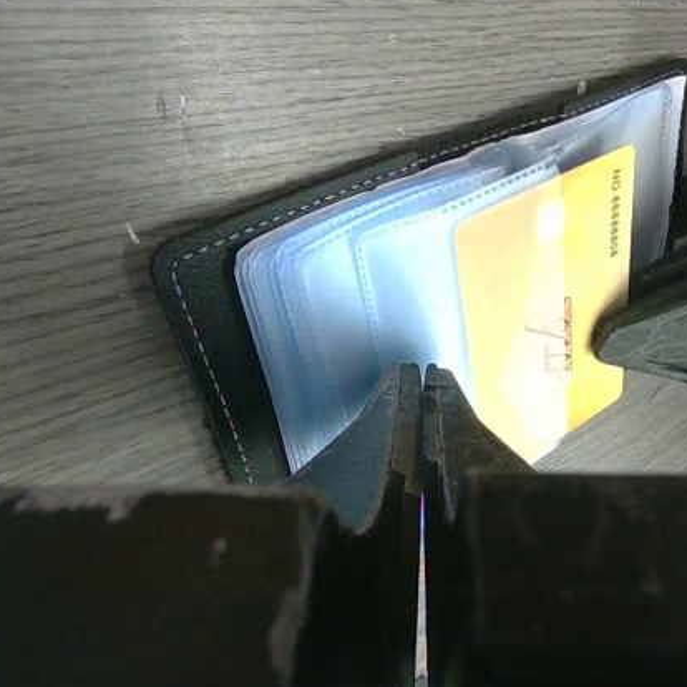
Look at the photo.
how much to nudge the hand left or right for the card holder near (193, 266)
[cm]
3.8 cm left
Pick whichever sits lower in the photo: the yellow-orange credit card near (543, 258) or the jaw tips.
the jaw tips
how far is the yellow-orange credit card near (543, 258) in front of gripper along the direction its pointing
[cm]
around 2.9 cm
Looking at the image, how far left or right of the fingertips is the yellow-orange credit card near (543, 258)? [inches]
1.2 in right
